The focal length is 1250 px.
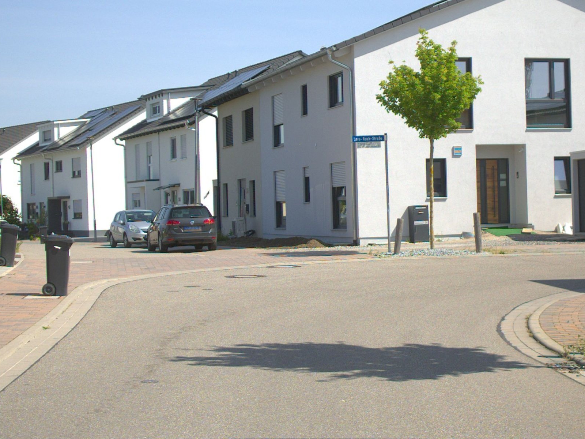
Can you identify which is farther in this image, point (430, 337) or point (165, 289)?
point (165, 289)

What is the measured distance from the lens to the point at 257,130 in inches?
2033

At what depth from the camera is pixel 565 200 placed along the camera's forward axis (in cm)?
3934

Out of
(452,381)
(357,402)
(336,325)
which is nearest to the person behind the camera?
(357,402)

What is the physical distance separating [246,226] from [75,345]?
36.1 m

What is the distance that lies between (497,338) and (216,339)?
318 centimetres

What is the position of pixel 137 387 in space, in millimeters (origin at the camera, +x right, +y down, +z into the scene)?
(-1280, 1377, 10380)

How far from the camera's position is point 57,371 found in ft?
37.2

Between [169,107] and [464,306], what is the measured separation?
5555 cm

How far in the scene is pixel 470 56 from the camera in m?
31.4

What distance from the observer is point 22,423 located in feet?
28.4

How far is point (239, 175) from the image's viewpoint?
54.2m

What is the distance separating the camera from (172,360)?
39.5 feet

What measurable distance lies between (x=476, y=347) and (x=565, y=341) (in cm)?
100

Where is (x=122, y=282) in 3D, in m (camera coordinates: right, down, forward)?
(-3.15, 1.17, 23.26)

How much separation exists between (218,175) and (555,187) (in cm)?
2642

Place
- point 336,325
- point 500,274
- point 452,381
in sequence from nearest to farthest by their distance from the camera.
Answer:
1. point 452,381
2. point 336,325
3. point 500,274

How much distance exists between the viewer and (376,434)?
27.5ft

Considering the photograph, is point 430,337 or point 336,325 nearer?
point 430,337

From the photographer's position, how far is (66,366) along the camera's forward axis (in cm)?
1165

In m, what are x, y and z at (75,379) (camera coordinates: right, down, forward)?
(-1.87, 1.37, 10.82)

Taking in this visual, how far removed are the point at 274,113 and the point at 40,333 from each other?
34442mm

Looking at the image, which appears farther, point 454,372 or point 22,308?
point 22,308
